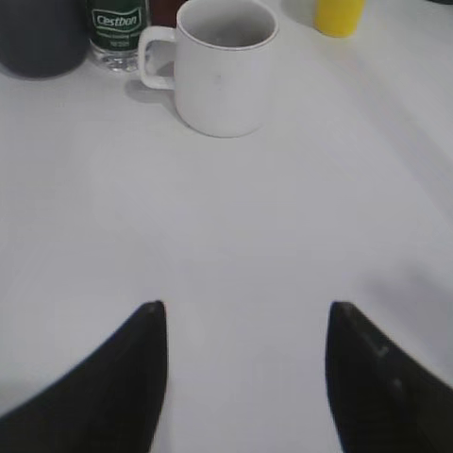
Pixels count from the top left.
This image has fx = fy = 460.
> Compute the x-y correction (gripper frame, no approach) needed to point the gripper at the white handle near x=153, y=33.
In the tool frame, pointing the fingers straight at the white handle near x=153, y=33 calls for a shift of 0.070 metres left and 0.070 metres up.
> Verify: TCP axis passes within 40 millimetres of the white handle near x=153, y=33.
No.
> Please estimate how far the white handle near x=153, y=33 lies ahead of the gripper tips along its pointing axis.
Moving straight along its axis, the tool tip reaches the level of the white handle near x=153, y=33 after 0.296 metres.
